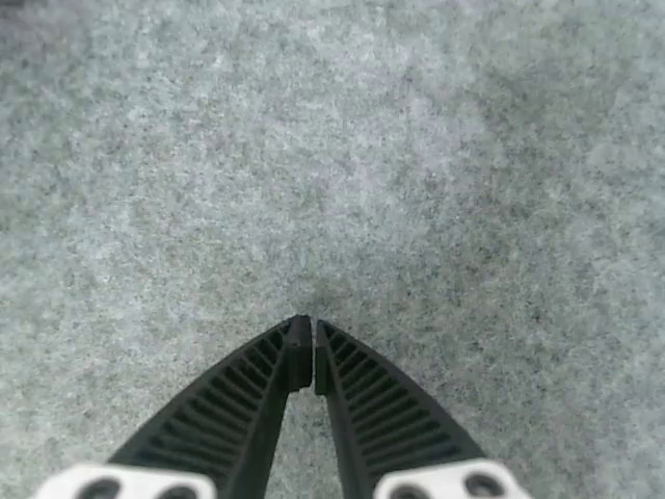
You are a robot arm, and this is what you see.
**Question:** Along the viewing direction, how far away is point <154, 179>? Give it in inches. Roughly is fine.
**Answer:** 6 in

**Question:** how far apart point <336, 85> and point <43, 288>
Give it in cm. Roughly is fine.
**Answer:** 12 cm

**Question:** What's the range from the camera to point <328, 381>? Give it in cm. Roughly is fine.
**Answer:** 11 cm

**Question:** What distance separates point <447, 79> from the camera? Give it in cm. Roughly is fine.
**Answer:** 17 cm

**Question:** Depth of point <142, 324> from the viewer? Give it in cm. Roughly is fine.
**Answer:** 16 cm

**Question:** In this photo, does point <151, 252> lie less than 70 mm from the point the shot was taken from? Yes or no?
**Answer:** No

